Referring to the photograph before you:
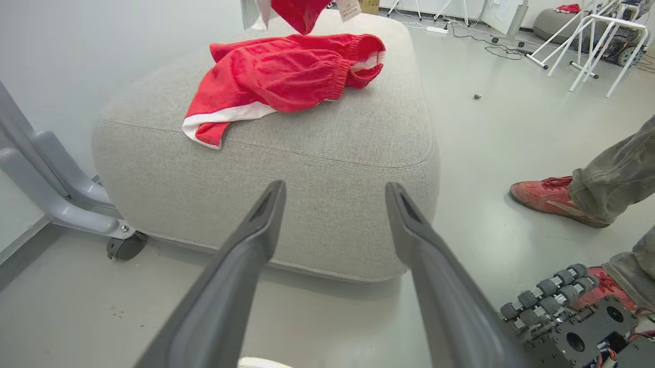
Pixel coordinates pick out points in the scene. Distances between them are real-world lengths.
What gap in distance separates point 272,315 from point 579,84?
2.483 meters

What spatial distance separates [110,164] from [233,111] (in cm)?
22.2

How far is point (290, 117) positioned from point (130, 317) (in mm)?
470

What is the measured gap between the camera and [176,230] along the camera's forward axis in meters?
0.422

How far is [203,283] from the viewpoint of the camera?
6.2 centimetres

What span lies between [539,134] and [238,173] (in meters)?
1.320

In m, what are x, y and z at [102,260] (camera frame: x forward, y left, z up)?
(0.516, 0.480, -0.181)

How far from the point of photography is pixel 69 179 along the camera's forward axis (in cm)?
52.7

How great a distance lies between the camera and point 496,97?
139.4 centimetres

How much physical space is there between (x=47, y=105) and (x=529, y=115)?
5.799 ft

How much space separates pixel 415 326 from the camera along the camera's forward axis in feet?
1.553

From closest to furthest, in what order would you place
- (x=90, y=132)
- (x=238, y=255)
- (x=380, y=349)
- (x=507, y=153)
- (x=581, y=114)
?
(x=238, y=255)
(x=380, y=349)
(x=90, y=132)
(x=507, y=153)
(x=581, y=114)

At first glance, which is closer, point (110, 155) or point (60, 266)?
point (110, 155)

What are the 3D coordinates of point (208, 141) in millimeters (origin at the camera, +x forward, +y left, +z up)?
(315, 150, 44)

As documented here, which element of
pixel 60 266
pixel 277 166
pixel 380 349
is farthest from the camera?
pixel 60 266

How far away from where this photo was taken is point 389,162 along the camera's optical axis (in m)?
0.321

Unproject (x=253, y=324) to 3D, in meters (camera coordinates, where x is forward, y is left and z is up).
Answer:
(0.455, 0.135, -0.272)

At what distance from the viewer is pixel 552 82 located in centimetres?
172.2

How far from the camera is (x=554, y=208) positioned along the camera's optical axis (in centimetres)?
69.2

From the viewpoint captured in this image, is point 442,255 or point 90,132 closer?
point 442,255

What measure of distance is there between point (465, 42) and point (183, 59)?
2.770 meters

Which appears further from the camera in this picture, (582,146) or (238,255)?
(582,146)

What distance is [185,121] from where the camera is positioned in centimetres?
32.0
